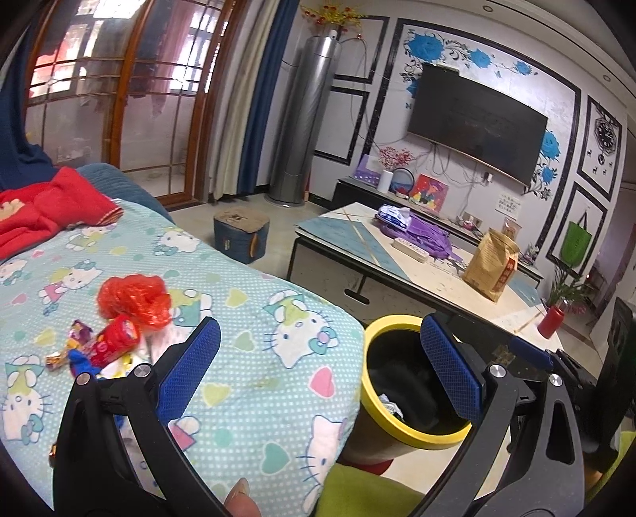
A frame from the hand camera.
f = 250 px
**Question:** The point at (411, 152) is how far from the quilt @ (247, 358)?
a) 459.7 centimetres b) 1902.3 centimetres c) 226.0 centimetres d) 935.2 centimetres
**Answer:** c)

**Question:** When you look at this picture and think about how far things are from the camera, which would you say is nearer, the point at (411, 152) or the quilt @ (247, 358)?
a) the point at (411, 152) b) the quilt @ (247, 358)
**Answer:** b)

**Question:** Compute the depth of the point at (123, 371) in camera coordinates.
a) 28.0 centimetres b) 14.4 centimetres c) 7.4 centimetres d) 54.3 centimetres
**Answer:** b)

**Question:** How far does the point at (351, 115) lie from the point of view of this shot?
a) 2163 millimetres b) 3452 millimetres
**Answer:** a)

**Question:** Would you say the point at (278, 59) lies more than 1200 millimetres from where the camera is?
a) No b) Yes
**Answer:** b)

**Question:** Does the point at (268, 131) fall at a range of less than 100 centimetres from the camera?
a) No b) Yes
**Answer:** a)

